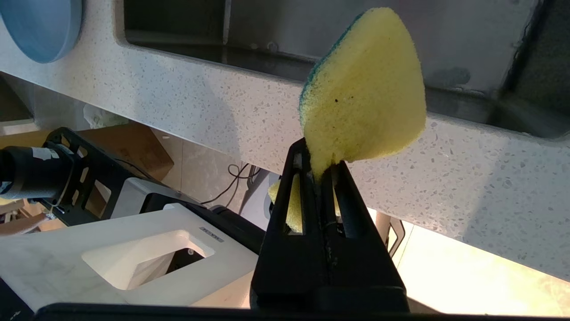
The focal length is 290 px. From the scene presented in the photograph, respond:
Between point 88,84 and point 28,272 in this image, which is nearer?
point 28,272

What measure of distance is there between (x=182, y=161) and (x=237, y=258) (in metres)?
1.428

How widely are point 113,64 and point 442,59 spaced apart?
0.467m

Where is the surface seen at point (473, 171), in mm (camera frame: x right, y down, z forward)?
(154, 9, 234)

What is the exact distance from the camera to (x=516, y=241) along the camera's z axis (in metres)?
0.231

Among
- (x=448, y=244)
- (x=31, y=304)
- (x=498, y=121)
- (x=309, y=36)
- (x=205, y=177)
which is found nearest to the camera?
(x=31, y=304)

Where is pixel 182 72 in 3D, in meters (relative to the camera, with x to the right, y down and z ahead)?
(-0.126, -0.108, 0.350)

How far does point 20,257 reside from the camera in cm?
22.2

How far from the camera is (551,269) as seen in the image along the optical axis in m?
0.224

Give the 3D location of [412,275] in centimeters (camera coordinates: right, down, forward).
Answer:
(48.8, 44.1, 109.4)

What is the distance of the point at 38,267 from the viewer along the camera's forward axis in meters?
0.221

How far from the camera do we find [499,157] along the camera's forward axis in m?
0.223

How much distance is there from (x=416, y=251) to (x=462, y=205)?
950mm

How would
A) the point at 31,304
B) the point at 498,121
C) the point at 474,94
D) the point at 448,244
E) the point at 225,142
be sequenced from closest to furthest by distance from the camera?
the point at 31,304, the point at 498,121, the point at 225,142, the point at 474,94, the point at 448,244

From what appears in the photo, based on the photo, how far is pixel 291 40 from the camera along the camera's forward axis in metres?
0.505

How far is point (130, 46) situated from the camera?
1.278 ft

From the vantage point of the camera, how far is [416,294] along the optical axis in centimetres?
109.7

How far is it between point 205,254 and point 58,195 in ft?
1.058

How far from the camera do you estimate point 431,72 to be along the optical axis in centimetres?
41.9

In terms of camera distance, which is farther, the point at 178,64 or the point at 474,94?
the point at 474,94

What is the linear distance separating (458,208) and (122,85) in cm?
43.8

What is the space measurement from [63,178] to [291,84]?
45.3 centimetres

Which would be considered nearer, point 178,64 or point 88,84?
point 178,64
